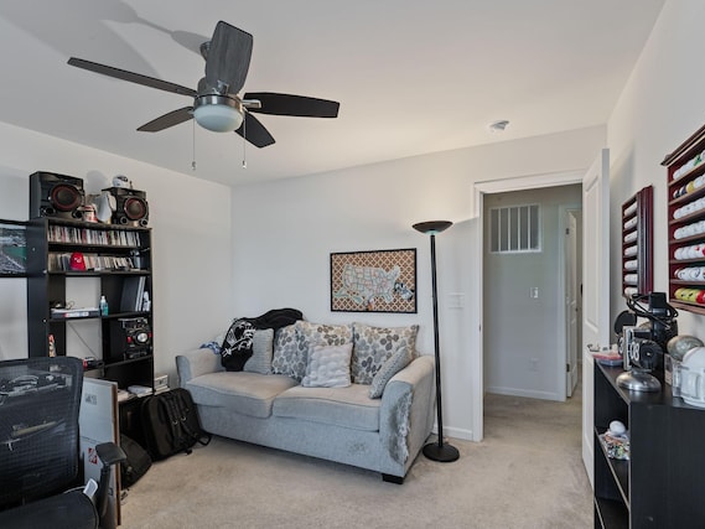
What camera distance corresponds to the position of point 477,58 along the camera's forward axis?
6.34ft

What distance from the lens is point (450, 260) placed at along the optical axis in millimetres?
3333

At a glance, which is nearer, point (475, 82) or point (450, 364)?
point (475, 82)

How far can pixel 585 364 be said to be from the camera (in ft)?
8.89

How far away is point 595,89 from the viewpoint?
2275 mm

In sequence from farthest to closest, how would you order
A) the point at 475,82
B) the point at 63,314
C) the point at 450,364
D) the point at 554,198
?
the point at 554,198, the point at 450,364, the point at 63,314, the point at 475,82

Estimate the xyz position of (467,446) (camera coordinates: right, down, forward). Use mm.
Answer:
(914, 1443, 3090)

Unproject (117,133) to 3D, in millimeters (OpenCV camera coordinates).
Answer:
(-1695, -946, 2831)

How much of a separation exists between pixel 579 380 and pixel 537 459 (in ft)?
8.02

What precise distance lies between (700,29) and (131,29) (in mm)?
2138

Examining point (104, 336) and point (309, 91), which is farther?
point (104, 336)

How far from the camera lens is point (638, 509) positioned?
1100mm

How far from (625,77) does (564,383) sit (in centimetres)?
307

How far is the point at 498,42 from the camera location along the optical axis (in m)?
1.80

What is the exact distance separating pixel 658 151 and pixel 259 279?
3.57 meters

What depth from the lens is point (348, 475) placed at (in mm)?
2719

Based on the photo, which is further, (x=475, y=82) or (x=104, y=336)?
(x=104, y=336)

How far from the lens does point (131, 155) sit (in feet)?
10.9

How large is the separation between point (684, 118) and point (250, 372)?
3.43 meters

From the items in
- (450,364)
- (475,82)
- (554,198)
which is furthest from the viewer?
(554,198)

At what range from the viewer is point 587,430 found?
2600 mm

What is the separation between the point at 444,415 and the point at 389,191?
2037 mm

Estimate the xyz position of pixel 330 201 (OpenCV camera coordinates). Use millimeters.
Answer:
(-221, -629, 3899)
